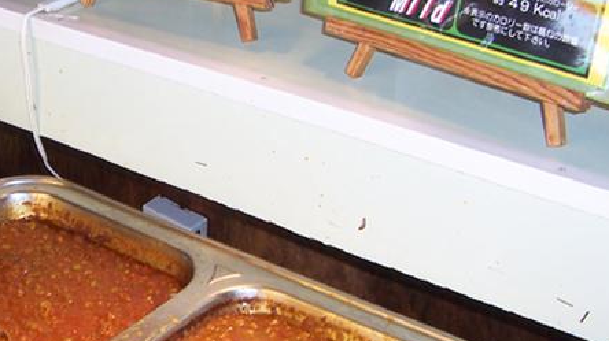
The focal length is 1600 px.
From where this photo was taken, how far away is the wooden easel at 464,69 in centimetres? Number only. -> 112.1
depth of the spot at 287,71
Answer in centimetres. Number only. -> 121.5
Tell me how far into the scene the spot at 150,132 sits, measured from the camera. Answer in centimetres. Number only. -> 129.1
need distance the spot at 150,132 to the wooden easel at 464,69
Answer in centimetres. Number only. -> 27.9
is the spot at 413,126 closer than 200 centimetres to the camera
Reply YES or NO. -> YES
